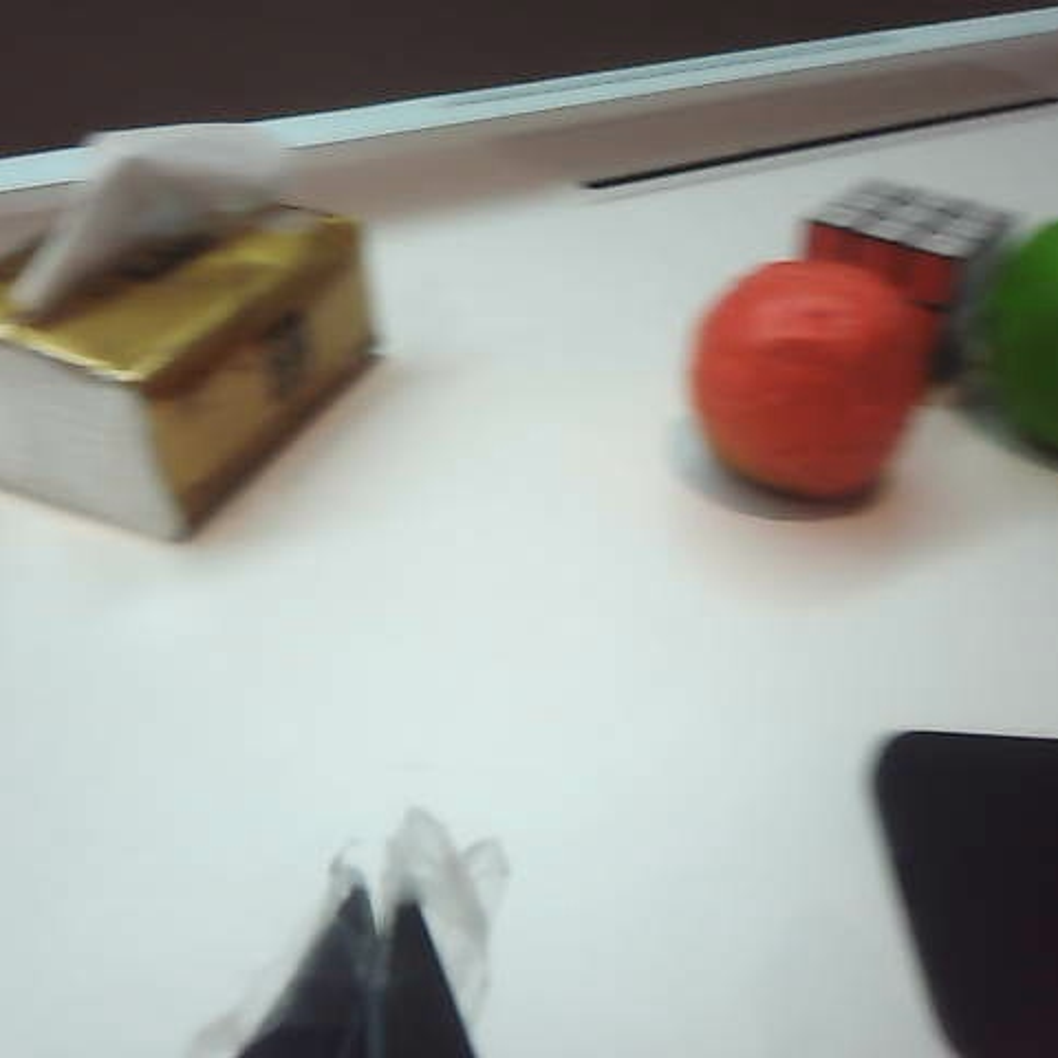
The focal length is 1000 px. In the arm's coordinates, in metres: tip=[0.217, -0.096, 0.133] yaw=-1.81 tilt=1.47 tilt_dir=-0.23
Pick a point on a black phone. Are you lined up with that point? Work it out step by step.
Black phone: at (1021, 838)
Where the gripper would land if lowered vertically: below the picture
Offset right in the picture: about 0.122 m
Offset up in the picture: about 0.086 m
Picture right, in the arm's axes = (cos(yaw), sin(yaw)) = (cos(-1.81), sin(-1.81)) = (-0.237, -0.972)
Picture up, in the arm's axes = (-sin(yaw), cos(yaw)) = (0.972, -0.237)
Move = offset right * picture right + offset up * picture up = 0.122 * (-0.237, -0.972) + 0.086 * (0.972, -0.237) = (0.055, -0.139) m
Goal = tip + move = (0.217, -0.096) + (0.055, -0.139) = (0.272, -0.235) m
Length of the move = sqrt(0.055^2 + (-0.139)^2) = 0.149 m
Lined up (within 0.02 m)? 0.149 >= 0.02, so no
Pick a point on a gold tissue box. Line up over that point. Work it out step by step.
Gold tissue box: at (126, 406)
Where the gripper would land if lowered vertically: below the picture
Offset right in the picture: about -0.096 m
Offset up in the picture: about 0.198 m
Picture right, in the arm's axes = (cos(yaw), sin(yaw)) = (cos(-1.81), sin(-1.81)) = (-0.237, -0.972)
Picture up, in the arm's axes = (-sin(yaw), cos(yaw)) = (0.972, -0.237)
Move = offset right * picture right + offset up * picture up = -0.096 * (-0.237, -0.972) + 0.198 * (0.972, -0.237) = (0.215, 0.046) m
Goal = tip + move = (0.217, -0.096) + (0.215, 0.046) = (0.432, -0.050) m
Length of the move = sqrt(0.215^2 + 0.046^2) = 0.220 m
Lined up already (within 0.02 m)? 0.220 >= 0.02, so no
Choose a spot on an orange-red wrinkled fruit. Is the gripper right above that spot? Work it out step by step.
Orange-red wrinkled fruit: at (812, 353)
Where the gripper would land if lowered vertically: below the picture
Offset right in the picture: about 0.102 m
Offset up in the picture: about 0.212 m
Picture right, in the arm's axes = (cos(yaw), sin(yaw)) = (cos(-1.81), sin(-1.81)) = (-0.237, -0.972)
Picture up, in the arm's axes = (-sin(yaw), cos(yaw)) = (0.972, -0.237)
Move = offset right * picture right + offset up * picture up = 0.102 * (-0.237, -0.972) + 0.212 * (0.972, -0.237) = (0.182, -0.149) m
Goal = tip + move = (0.217, -0.096) + (0.182, -0.149) = (0.399, -0.245) m
Length of the move = sqrt(0.182^2 + (-0.149)^2) = 0.235 m
Lined up (within 0.02 m)? 0.235 >= 0.02, so no
